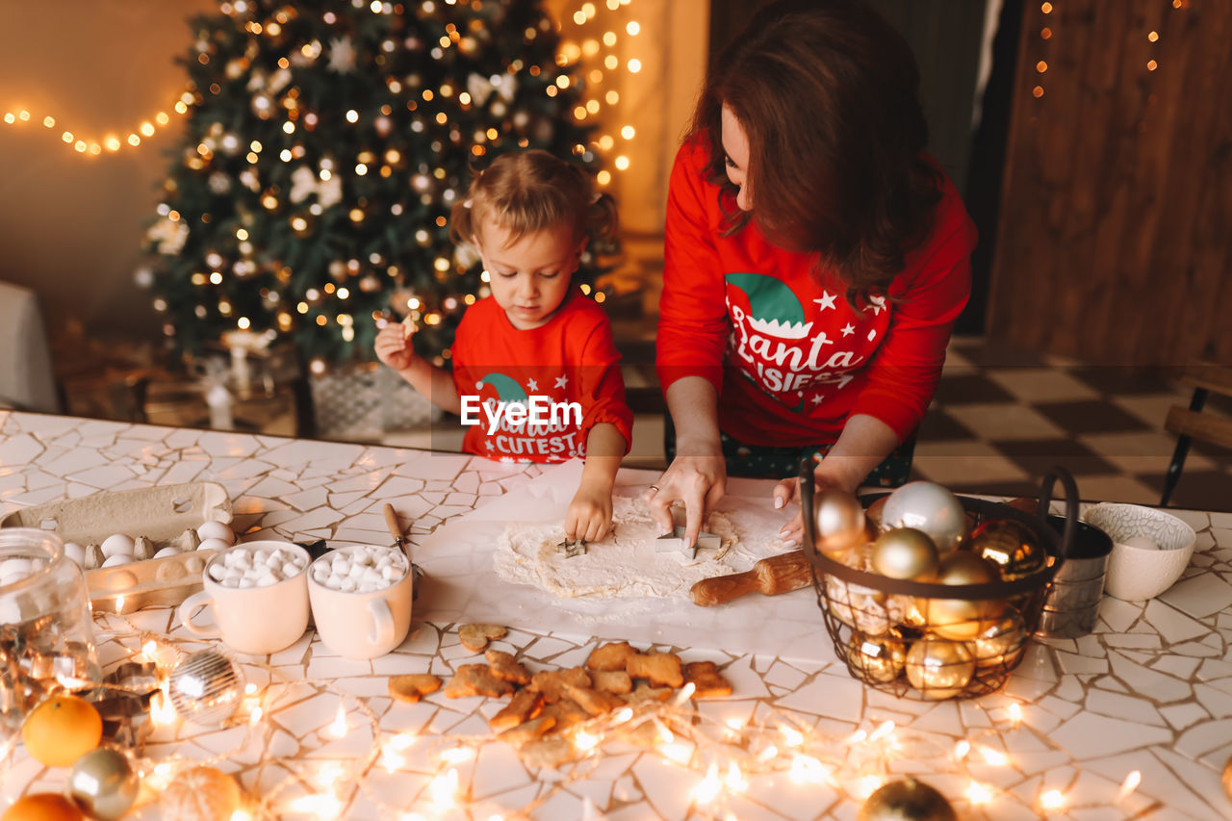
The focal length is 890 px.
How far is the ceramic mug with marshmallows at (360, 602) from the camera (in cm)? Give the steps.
Opposite edges: (361, 545), (361, 659)
Actual span: about 11.6 cm
Span in the image = 659 - 545 = 114 px
Depth = focal length * actual span / span in the image = 890 * 11.6 / 114 = 90.6 cm
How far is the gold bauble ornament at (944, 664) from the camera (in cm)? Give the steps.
Opposite edges: (905, 667), (975, 667)
Actual span: about 6.4 cm
Span in the image = 975 - 905 = 70 px
Depth = focal length * actual span / span in the image = 890 * 6.4 / 70 = 81.4 cm
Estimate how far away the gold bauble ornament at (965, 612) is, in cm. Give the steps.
Opposite edges: (965, 550), (965, 640)
Actual span: about 7.9 cm
Span in the image = 640 - 550 = 90 px
Depth = focal length * actual span / span in the image = 890 * 7.9 / 90 = 78.1 cm
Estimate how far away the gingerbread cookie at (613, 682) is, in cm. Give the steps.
Opposite edges: (592, 682), (631, 682)
Actual span: about 3.8 cm
Span in the image = 631 - 592 = 39 px
Depth = focal length * actual span / span in the image = 890 * 3.8 / 39 = 86.7 cm
